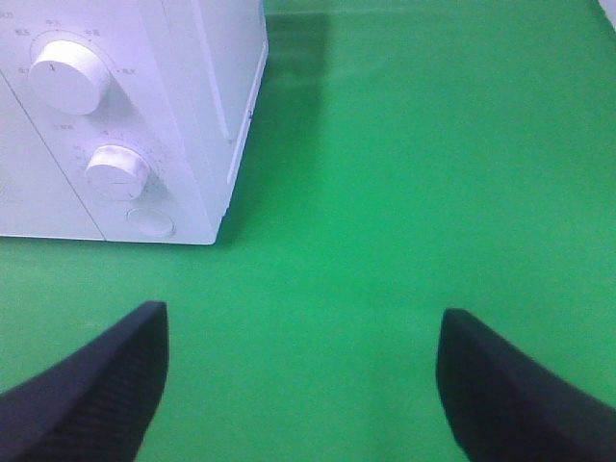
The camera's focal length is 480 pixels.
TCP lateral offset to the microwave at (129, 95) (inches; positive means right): -4
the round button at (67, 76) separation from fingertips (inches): 8
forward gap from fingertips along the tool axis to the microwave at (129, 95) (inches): 7
